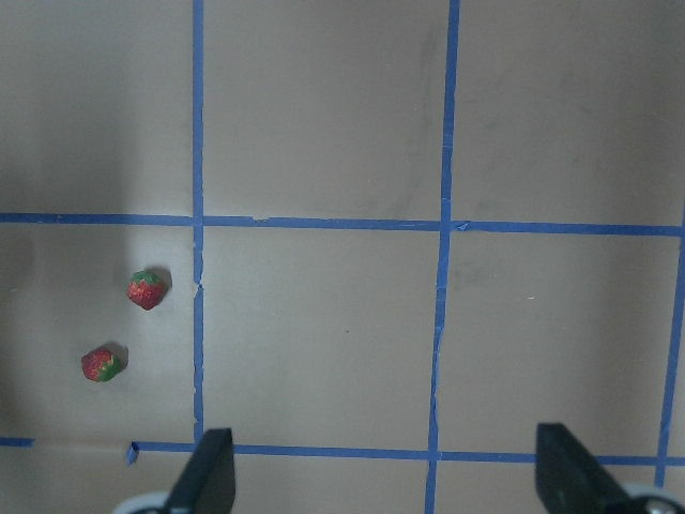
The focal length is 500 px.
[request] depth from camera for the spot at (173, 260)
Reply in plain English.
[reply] Roughly 19.4 inches.
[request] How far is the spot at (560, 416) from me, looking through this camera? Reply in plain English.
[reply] I'd say 19.9 inches.
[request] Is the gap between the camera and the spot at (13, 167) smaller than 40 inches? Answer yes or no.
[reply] yes
